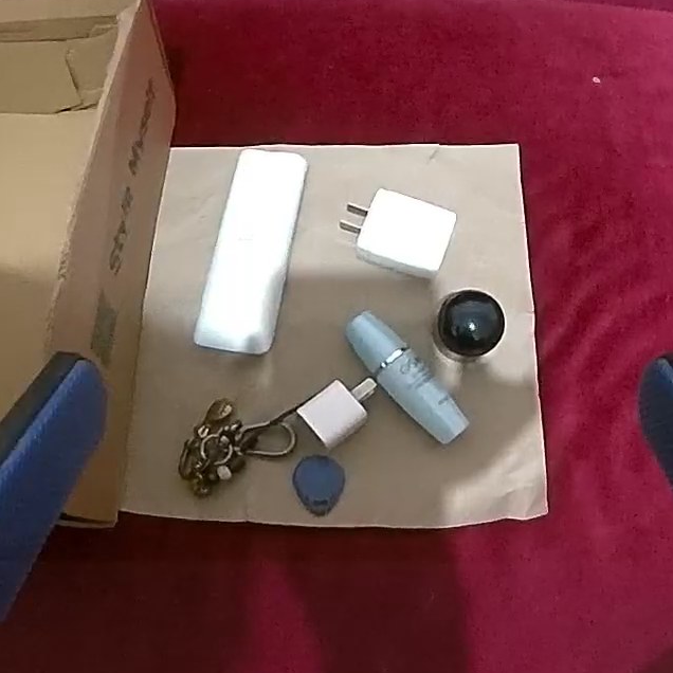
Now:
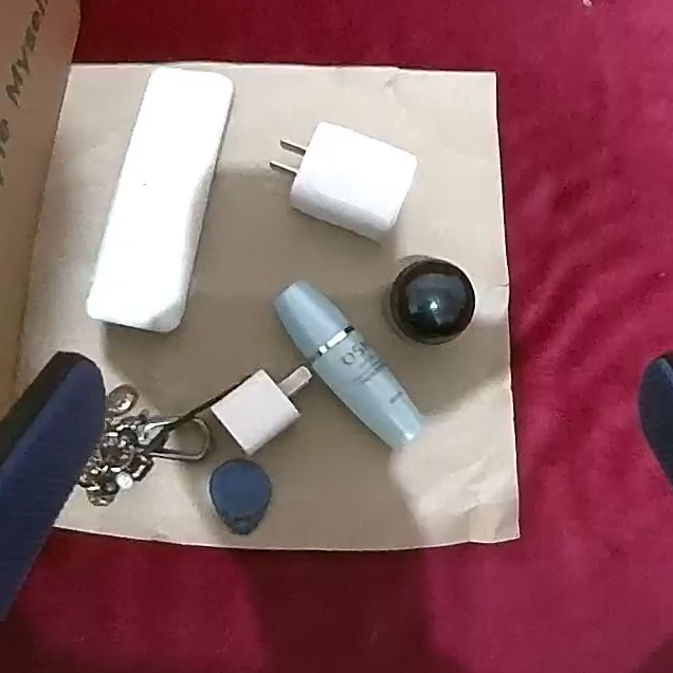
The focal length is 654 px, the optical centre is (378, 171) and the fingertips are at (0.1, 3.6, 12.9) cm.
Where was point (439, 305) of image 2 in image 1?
[476, 325]
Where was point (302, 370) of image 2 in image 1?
[368, 381]
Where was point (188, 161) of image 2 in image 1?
[274, 222]
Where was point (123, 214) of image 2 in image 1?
[223, 262]
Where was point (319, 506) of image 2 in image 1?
[382, 491]
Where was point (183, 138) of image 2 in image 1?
[269, 204]
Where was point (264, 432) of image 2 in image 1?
[339, 431]
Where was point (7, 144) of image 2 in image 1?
[130, 205]
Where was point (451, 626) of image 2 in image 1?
[495, 593]
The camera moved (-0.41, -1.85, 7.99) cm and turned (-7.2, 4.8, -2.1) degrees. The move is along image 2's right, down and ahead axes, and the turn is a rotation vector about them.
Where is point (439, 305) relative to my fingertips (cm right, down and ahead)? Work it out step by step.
Match in image 1: (476, 325)
Lens distortion: small
With the camera's turn undone = (476, 325) rotated by (7.2, -4.8, 2.1) degrees = (415, 242)
Shift in y = 242 - 305 = -63 px
Pixels from centre = 242 - 171 = 71 px
Depth = (focal length * move down - pixels from centre * move ahead) / shift = (654 * (-1.85) - 71 * 7.99) / (-63) = (-1209.9 - 567.29) / (-63) = -1777.19 / (-63) = 28.2 cm
Right of the camera = (x - centre x) * depth / focal length = (439 - 378) * 28.2 / 654 = 2.6 cm
Down from the camera = (y - centre y) * depth / focal length = (305 - 171) * 28.2 / 654 = 5.8 cm
From the fingertips = (right, down, depth) - fingertips = (2.6, 5.8, 28.2) - (0.1, 3.6, 12.9) = (2.5, 2.2, 15.3) cm
If I closed now, would that point be between the fingertips? no
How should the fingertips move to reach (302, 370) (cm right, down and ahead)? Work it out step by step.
Match in image 1: (368, 381)
Lens distortion: small
With the camera's turn undone = (368, 381) rotated by (7.2, -4.8, 2.1) degrees = (308, 293)
Shift in y = 293 - 370 = -77 px
Pixels from centre = 293 - 171 = 122 px
Depth = (focal length * move down - pixels from centre * move ahead) / shift = (654 * (-1.85) - 122 * 7.99) / (-77) = (-1209.9 - 974.78) / (-77) = -2184.68 / (-77) = 28.4 cm
Right of the camera ≈ -3.5 cm
Down from the camera ≈ 9.0 cm
From the fingertips = (right, down, depth) - fingertips = (-3.5, 9.0, 28.4) - (0.1, 3.6, 12.9) = (-3.6, 5.4, 15.5) cm
If I closed now, would that point be between the fingertips? no
